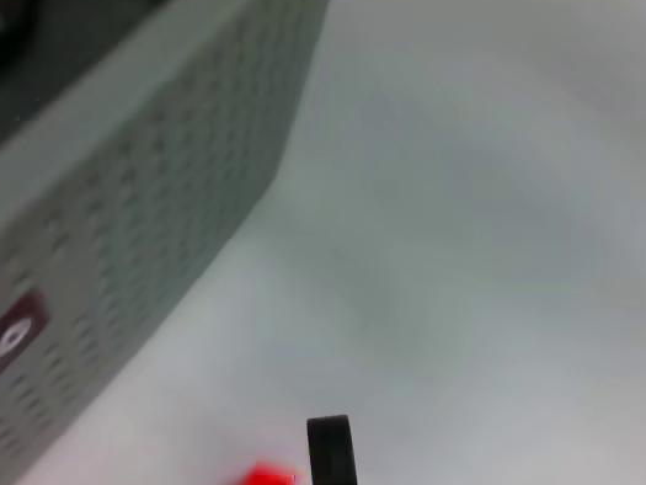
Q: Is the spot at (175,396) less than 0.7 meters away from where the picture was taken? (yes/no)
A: Yes
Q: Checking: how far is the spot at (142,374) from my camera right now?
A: Roughly 27.6 centimeters.
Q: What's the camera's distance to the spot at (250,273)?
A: About 30.4 centimeters from the camera.
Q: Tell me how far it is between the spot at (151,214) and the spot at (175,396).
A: 9.4 centimeters or so.
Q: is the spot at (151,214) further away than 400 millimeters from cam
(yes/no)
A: No
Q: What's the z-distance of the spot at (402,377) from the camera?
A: I'd say 29.9 centimeters.
